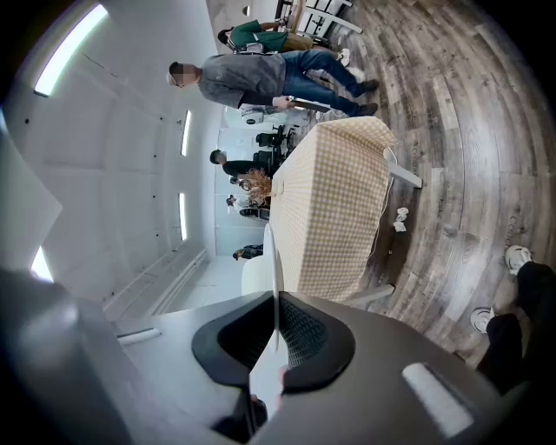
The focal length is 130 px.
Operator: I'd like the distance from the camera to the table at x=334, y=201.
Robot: The table at x=334, y=201 sits about 42.5 centimetres away.
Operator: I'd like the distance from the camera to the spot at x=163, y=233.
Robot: The spot at x=163, y=233 sits about 292.6 centimetres away.
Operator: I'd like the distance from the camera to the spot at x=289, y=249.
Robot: The spot at x=289, y=249 sits about 61.9 centimetres away.
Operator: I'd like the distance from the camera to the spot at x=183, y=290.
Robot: The spot at x=183, y=290 sits about 274.7 centimetres away.
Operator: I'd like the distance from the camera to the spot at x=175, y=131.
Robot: The spot at x=175, y=131 sits about 277.6 centimetres away.
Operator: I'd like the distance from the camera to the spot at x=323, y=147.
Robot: The spot at x=323, y=147 sits about 38.2 centimetres away.
